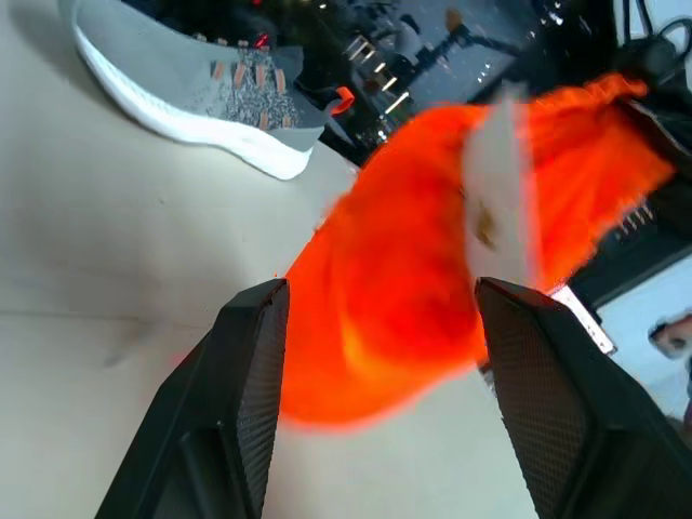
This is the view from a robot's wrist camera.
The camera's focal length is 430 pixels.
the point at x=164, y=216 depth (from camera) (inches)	12
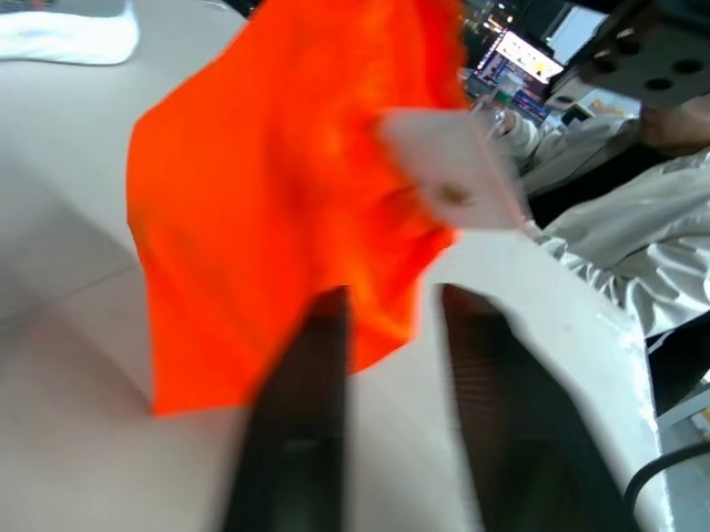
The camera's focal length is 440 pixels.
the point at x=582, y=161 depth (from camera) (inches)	36
